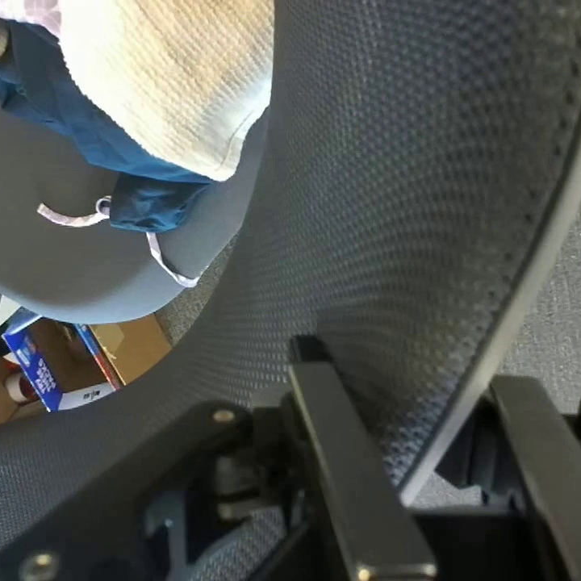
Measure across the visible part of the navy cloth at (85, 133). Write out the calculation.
Physical span ~ 19.1 cm
Endpoints: (1, 56), (182, 222)
Span in the image = sqrt((182 - 1)**2 + (222 - 56)**2) = 246 px
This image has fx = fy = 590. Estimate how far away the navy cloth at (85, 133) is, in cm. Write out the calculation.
Distance from the camera = focal length * physical span / span in the image = 590 * 19.1 / 246 = 45.8 cm
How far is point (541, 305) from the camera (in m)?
1.346
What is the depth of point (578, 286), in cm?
131.6
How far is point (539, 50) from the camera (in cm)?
11.1
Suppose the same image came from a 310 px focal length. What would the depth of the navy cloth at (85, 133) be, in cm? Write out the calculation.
Distance from the camera = focal length * physical span / span in the image = 310 * 19.1 / 246 = 24.1 cm
